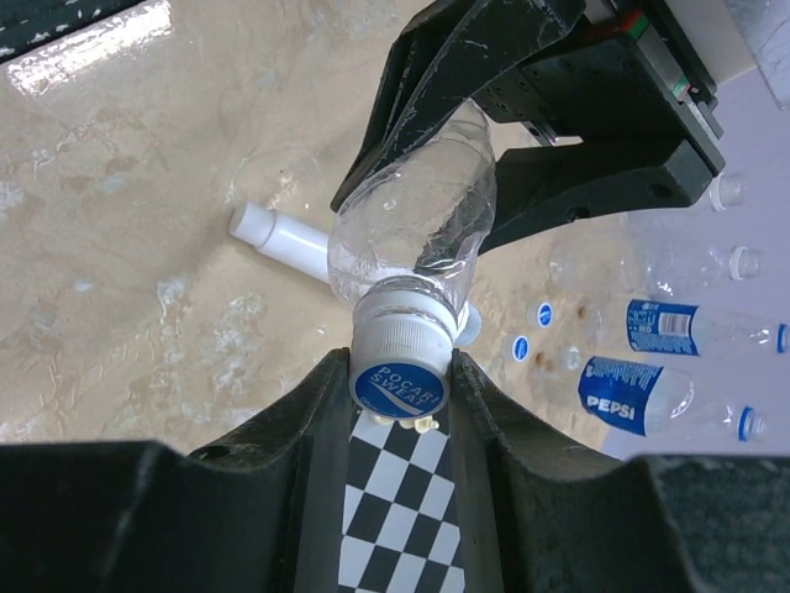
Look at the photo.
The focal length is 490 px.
The estimated width of the bottle @ 412,227 is 2.0 inches.
A grasp on the cap @ 404,330 requires a jaw opening of about 1.1 inches.
From where the picture was taken, the cap @ 404,330 is about 5.2 inches away.
In this image, the depth of the bottle @ 412,227 is roughly 6.1 inches.
